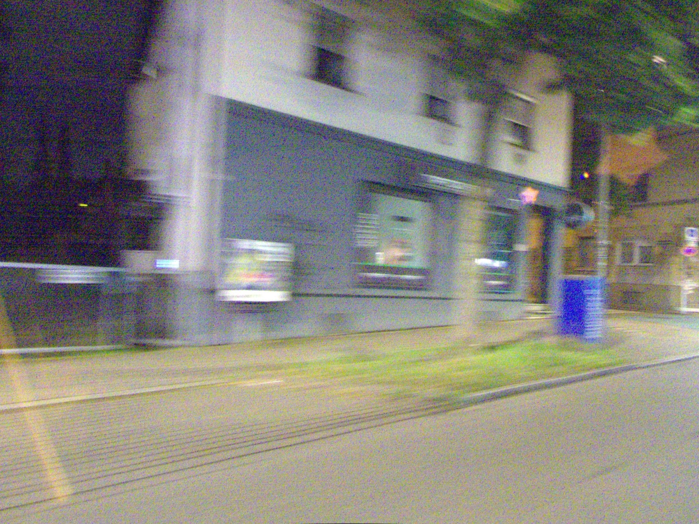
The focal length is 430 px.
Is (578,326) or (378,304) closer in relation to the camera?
(578,326)

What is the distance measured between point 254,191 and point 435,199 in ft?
14.9

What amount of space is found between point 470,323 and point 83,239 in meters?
22.9

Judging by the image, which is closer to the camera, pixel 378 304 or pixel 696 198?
pixel 378 304

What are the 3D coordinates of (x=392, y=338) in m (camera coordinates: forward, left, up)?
(8.53, -0.86, -1.46)

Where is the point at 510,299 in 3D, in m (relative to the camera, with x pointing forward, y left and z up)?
(11.97, -4.48, -1.01)

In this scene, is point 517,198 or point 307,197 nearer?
point 307,197

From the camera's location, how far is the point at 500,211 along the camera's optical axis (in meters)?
11.8

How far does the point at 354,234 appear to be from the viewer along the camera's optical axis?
30.1 feet

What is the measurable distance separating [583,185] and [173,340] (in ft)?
56.9

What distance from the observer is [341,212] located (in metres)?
9.01

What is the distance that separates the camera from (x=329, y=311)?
8.88 metres

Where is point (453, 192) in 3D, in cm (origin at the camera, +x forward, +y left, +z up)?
(1067, -258, 165)

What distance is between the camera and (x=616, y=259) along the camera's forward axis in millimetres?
22798

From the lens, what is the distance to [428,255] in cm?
1039

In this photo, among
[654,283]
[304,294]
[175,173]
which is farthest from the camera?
[654,283]

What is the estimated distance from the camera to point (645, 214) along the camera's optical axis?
21486mm

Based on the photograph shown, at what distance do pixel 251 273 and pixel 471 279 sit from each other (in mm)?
3693

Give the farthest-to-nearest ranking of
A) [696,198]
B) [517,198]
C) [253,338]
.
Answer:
[696,198], [517,198], [253,338]

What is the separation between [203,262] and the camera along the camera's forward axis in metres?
7.53

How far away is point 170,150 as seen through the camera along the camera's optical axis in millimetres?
9231

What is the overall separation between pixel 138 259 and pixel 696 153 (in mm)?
23927

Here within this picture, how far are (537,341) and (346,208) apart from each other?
462cm
